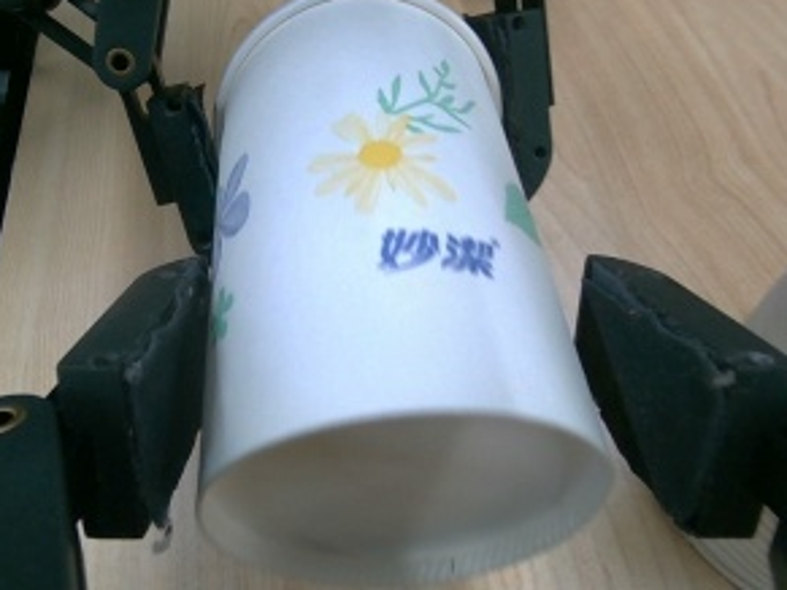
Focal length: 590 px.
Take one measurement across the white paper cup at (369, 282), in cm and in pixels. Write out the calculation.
True size ≈ 4.5 cm
Edge pixels: (215, 282), (550, 282)
Size in pixels = 550 - 215 = 335 px
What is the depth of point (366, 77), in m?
0.088
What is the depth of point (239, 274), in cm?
7.8
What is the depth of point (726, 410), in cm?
6.3
